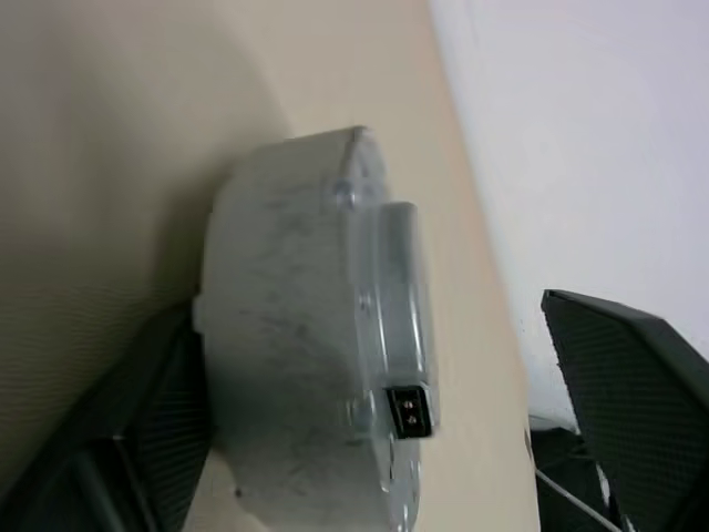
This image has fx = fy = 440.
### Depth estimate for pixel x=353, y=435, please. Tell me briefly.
It's roughly 3 inches from the lens.

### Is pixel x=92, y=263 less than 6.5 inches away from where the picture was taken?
Yes

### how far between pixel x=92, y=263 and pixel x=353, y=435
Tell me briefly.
Estimated: 2 inches.

